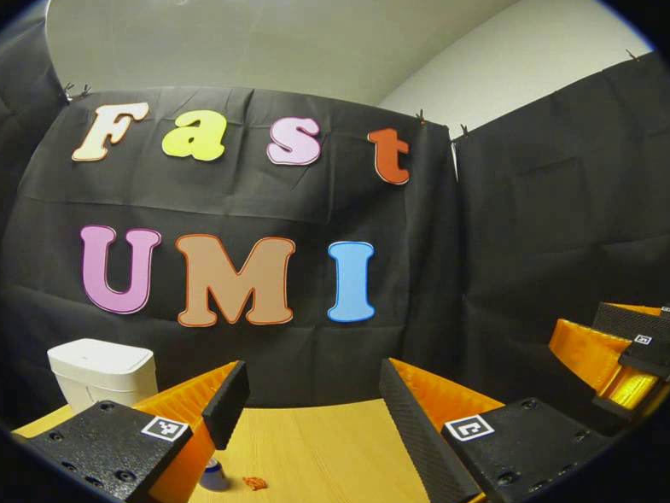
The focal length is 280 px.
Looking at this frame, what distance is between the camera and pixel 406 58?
1.401m

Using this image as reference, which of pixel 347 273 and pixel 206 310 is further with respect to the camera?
pixel 347 273

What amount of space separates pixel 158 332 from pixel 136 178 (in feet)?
1.776

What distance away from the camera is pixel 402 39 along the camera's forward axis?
1211mm

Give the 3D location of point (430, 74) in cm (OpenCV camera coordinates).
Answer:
(67.5, -132.7, 136.4)

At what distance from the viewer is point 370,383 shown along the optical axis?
79.1cm

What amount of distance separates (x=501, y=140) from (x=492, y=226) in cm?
37.8

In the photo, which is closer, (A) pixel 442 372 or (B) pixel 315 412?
(B) pixel 315 412

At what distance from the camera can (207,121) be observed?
75.3cm

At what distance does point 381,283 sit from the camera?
0.833 metres

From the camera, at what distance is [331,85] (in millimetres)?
1825

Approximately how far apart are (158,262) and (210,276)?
0.537ft

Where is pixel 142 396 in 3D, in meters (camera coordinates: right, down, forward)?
(-0.343, 0.314, 0.330)

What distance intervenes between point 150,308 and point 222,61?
199.2cm

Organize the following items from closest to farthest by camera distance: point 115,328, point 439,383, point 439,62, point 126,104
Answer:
point 439,383 < point 115,328 < point 126,104 < point 439,62

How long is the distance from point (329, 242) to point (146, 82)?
87.92 inches

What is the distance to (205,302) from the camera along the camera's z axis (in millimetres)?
670

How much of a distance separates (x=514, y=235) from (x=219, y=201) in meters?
0.935

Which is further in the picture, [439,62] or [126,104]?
[439,62]

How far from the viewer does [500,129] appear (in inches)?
31.15

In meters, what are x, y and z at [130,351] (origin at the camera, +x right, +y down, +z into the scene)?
(-0.437, 0.259, 0.424)

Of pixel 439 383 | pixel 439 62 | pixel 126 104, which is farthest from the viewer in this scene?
pixel 439 62

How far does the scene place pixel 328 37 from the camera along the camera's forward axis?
1.261 metres
